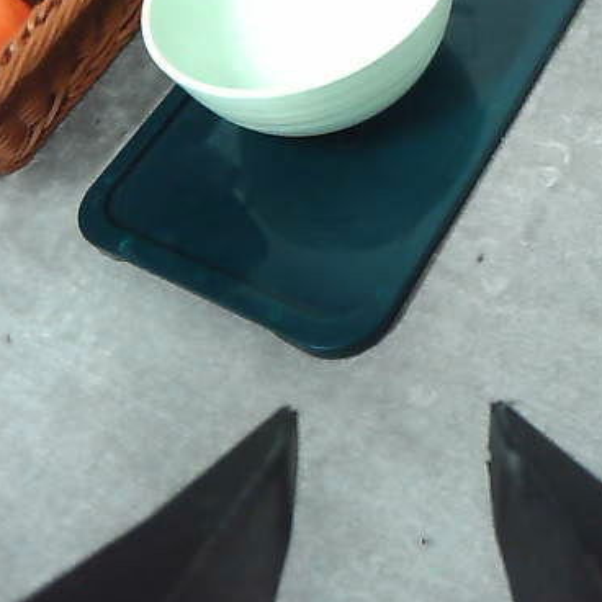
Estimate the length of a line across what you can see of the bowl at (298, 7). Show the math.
Physical span ≈ 12.7 cm
Edges: (144, 1), (450, 1)
Span in pixels = 450 − 144 = 306 px
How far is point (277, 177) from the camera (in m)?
0.328
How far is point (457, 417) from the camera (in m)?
0.260
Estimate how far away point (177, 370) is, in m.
0.294
